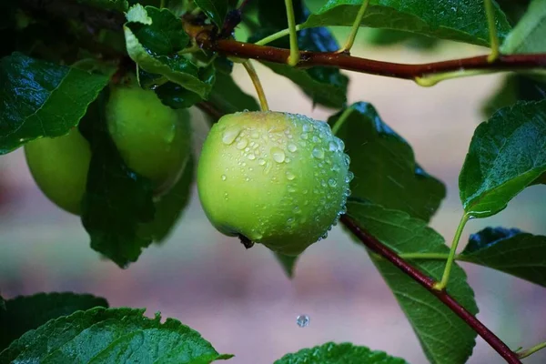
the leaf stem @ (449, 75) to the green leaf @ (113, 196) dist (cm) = 16.4
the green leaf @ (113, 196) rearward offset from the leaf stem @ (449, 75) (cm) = 9.8
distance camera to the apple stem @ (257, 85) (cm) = 37.7
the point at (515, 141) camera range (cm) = 35.7
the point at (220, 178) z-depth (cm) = 34.2
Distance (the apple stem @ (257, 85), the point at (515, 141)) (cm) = 9.8
